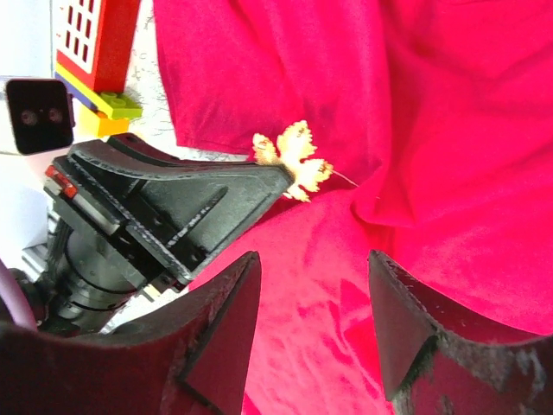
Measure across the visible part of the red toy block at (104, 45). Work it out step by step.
Real span ≈ 7.0 cm
Edges: (59, 44), (132, 47)
Apparent span = √((132 − 59)² + (47 − 44)²) = 73 px
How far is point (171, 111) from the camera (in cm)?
33.2
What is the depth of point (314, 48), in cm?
25.0
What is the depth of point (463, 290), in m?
0.238
